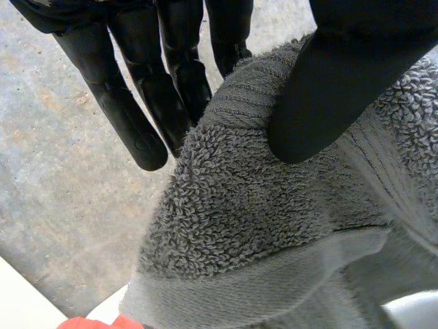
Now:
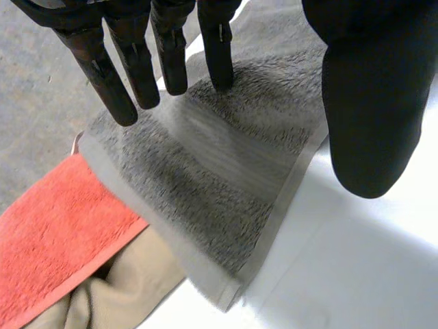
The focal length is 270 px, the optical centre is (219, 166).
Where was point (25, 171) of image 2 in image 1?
[108, 261]
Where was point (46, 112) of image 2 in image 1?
[140, 219]
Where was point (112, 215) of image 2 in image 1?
out of view
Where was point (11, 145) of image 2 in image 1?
[106, 240]
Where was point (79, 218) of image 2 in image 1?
out of view
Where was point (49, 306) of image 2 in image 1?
out of view
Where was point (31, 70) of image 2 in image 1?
[141, 187]
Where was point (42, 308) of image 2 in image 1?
out of view
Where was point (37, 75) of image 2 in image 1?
[143, 191]
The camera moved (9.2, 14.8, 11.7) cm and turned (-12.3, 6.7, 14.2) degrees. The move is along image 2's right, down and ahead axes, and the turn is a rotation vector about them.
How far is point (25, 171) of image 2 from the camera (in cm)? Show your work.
In image 1: (108, 261)
Lens distortion: small
Corrected for the turn = (108, 261) rotated by (12.3, -6.7, -14.2) degrees = (98, 231)
Disparity in x = 98 - 25 = 73 px
Pixels from centre = 98 - 219 = -121 px
Depth = (focal length * move right - pixels from centre * move ahead) / disparity = (270 * 9.2 - (-121) * 11.7) / 73 = (2484 - (-1415.7)) / 73 = 3899.7 / 73 = 53.4 cm
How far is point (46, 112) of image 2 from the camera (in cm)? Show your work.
In image 1: (140, 219)
Lens distortion: small
Corrected for the turn = (140, 219) rotated by (12.3, -6.7, -14.2) degrees = (116, 184)
Disparity in y = 184 - 112 = 72 px
Pixels from centre = 184 - 166 = 18 px
Depth = (focal length * move down - pixels from centre * move ahead) / disparity = (270 * 14.8 - 18 * 11.7) / 72 = (3996 - 210.6) / 72 = 3785.4 / 72 = 52.6 cm
